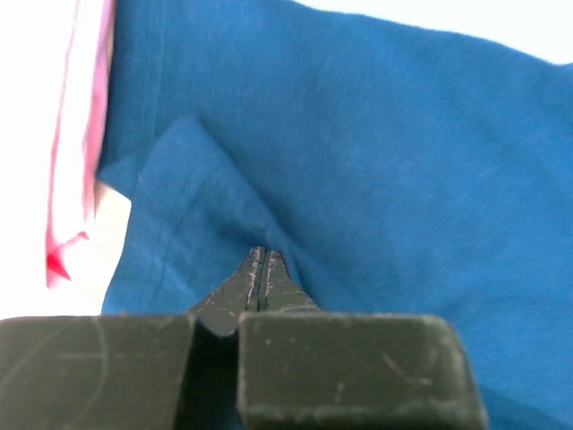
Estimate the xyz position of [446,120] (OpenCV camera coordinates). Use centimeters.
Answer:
(6.9, -4.0, 14.4)

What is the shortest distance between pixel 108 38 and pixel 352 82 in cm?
10.6

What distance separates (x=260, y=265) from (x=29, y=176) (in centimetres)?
10.0

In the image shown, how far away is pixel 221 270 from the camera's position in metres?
0.162

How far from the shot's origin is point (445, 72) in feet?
0.464

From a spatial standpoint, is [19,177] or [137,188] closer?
[19,177]

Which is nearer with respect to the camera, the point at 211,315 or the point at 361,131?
the point at 211,315

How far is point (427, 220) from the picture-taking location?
0.150 meters

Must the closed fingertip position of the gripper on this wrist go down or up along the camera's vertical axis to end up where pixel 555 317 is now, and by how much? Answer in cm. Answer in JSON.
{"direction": "down", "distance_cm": 2.5}

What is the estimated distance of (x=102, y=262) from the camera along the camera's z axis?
0.181 meters

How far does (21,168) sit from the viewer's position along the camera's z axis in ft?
0.454

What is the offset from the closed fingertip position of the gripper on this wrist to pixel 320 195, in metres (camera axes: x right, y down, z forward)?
(0.024, -0.027, 0.006)

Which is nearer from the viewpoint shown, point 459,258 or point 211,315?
point 211,315

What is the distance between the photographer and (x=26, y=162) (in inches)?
5.43

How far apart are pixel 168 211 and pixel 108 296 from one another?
0.060 meters

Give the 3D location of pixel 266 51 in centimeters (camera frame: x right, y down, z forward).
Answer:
(-0.6, -7.3, 15.3)

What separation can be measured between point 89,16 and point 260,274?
118 millimetres

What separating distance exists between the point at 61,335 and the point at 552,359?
186mm

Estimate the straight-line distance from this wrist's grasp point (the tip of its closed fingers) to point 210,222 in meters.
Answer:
0.032

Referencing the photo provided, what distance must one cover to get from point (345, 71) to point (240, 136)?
2.09 inches

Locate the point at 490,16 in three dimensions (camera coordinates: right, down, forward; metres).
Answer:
(0.086, -0.083, 0.142)

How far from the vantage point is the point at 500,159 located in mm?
143

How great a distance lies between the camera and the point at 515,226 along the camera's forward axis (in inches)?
5.68

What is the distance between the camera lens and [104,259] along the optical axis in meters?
0.181

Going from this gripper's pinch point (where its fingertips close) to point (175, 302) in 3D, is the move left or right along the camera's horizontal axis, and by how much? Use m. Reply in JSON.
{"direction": "left", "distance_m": 0.045}
